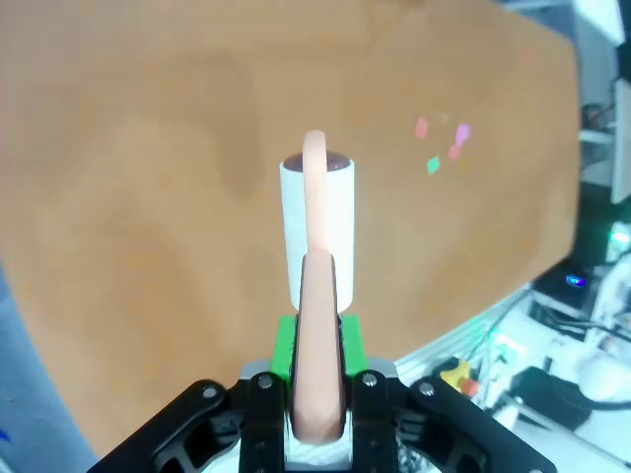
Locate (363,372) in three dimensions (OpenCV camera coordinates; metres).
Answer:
(0.015, 0.039, 0.102)

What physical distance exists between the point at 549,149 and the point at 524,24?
0.29 metres

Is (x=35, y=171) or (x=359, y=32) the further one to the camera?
(x=359, y=32)

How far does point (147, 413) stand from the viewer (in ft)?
1.20

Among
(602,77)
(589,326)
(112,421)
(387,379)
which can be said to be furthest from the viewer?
(602,77)

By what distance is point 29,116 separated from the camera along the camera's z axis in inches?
9.49

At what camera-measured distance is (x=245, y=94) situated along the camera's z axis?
34.3 centimetres

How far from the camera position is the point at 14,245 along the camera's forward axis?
0.26m

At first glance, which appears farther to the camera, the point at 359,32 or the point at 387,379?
the point at 359,32

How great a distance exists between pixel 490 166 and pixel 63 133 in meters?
0.61

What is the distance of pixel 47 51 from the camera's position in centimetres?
23.3

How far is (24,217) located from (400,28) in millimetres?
494

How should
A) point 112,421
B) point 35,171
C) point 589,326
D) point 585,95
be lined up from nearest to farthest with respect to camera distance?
point 35,171 < point 112,421 < point 589,326 < point 585,95

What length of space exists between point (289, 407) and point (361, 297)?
1.287ft

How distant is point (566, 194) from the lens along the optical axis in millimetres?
769

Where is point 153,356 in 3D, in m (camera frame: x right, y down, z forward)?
(-0.179, 0.127, 0.359)

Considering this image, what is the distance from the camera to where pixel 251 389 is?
9.6 cm

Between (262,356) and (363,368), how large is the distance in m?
0.35

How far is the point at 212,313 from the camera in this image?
15.14 inches

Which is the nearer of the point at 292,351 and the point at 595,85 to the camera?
the point at 292,351

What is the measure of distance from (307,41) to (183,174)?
7.87 inches

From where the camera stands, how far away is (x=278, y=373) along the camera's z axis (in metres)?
0.10

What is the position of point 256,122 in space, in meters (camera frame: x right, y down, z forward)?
(-0.060, -0.125, 0.357)
